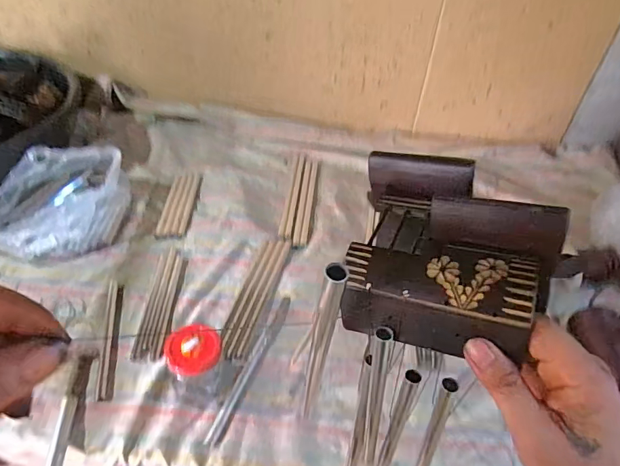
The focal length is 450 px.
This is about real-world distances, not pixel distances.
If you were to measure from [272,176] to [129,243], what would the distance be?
0.305m

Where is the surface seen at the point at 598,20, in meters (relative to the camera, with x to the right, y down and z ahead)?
(0.506, -0.373, 0.781)

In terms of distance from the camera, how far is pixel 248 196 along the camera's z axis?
0.845 m

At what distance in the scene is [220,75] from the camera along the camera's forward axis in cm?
97.6

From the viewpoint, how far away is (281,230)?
78.4cm

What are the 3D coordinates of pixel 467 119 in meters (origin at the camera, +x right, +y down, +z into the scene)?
(0.338, -0.242, 0.956)

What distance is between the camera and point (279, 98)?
985 millimetres

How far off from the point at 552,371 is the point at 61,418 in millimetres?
530

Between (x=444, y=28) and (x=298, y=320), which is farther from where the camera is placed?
(x=444, y=28)

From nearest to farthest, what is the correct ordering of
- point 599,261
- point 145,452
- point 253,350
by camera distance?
point 145,452 < point 253,350 < point 599,261

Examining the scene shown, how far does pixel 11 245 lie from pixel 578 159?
1071 mm

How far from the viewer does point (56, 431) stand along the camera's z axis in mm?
512

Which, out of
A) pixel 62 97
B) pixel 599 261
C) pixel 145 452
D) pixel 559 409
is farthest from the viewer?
pixel 62 97

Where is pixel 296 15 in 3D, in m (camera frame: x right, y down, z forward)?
(-0.027, -0.424, 0.872)

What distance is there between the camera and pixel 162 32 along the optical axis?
944 millimetres

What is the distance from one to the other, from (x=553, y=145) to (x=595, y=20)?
0.818 ft

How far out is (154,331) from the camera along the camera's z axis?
0.633m

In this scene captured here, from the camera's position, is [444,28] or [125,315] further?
[444,28]

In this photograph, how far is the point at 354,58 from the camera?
0.909 metres

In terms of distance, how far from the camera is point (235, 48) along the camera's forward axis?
93.3 centimetres

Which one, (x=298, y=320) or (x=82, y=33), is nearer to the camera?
(x=298, y=320)

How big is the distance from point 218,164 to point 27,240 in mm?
370

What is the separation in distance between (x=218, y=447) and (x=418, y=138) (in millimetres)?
739
